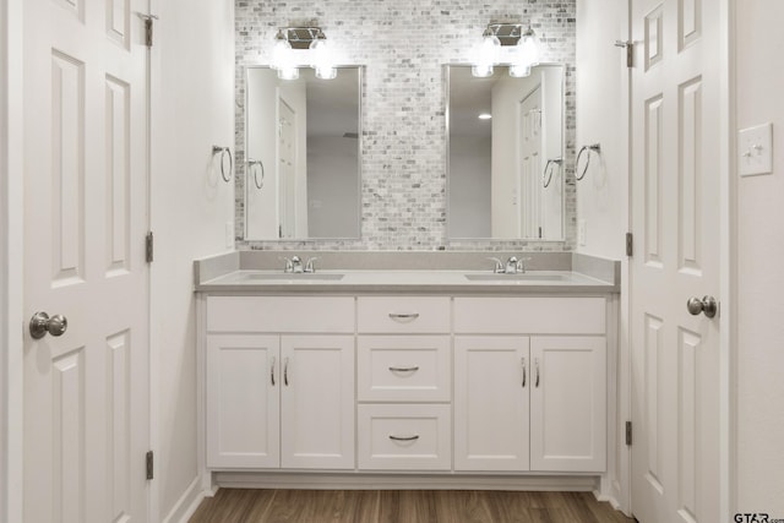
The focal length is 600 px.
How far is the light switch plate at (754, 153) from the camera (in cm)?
138.6
